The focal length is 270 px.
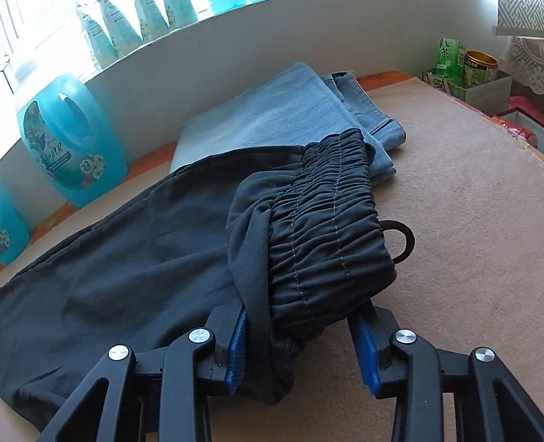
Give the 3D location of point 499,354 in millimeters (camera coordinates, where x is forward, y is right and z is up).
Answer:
(115, 143, -89)

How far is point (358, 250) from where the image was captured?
9.1cm

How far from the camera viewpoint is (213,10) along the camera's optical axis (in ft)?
1.42

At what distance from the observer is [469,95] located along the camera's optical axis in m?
0.36

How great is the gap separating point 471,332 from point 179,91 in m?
0.49

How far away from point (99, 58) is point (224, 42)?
310 millimetres

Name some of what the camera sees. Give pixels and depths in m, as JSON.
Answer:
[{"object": "elastic waistband", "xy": [323, 218], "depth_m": 0.104}, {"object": "round tin", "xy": [480, 65], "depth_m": 0.356}, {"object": "green carton", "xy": [449, 51], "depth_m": 0.386}]

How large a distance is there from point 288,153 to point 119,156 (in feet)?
1.12

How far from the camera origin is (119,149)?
417mm

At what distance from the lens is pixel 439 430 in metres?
0.04

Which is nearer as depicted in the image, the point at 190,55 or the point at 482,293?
the point at 482,293

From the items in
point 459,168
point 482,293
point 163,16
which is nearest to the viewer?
point 482,293

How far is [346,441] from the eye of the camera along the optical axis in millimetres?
118

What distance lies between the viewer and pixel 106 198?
0.41 metres

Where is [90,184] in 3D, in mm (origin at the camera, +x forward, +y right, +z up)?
(399, -316, 61)

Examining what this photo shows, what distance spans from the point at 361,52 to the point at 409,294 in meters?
0.45

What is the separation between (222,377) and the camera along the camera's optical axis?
6.7cm

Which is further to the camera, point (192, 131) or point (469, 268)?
point (192, 131)
